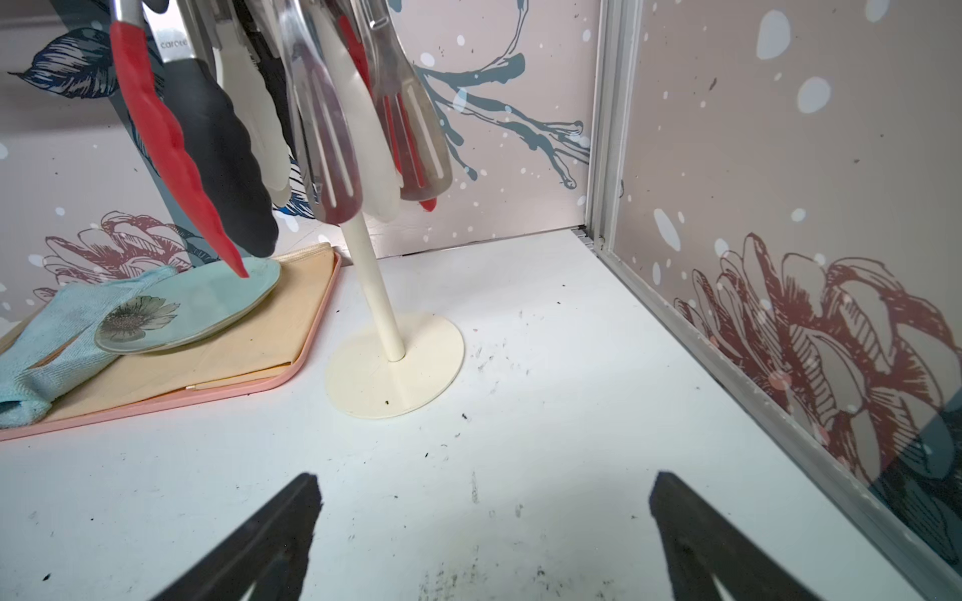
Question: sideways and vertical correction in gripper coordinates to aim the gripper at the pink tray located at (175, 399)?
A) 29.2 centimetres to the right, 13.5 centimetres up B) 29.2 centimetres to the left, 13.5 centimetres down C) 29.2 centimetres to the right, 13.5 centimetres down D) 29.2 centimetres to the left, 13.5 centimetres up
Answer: B) 29.2 centimetres to the left, 13.5 centimetres down

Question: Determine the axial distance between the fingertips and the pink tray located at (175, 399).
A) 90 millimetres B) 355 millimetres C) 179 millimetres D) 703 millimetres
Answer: C) 179 millimetres

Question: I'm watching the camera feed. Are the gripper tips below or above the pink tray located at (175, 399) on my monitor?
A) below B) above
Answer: A) below

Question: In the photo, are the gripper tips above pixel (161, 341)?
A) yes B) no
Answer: B) no

